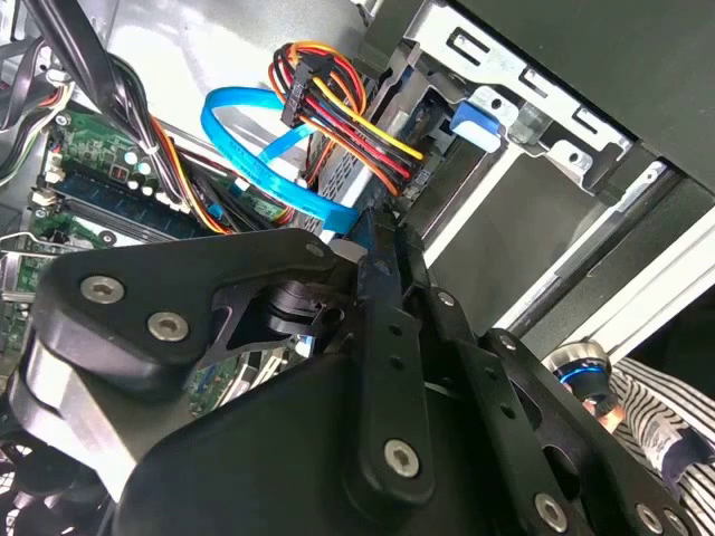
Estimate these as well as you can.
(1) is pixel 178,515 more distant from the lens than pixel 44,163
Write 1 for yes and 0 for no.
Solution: 0
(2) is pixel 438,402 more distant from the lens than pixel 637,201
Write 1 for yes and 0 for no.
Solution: 0
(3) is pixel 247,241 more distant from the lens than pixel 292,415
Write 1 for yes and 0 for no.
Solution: 1
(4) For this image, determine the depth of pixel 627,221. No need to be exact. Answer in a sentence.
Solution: The range from the camera to pixel 627,221 is 15 cm.
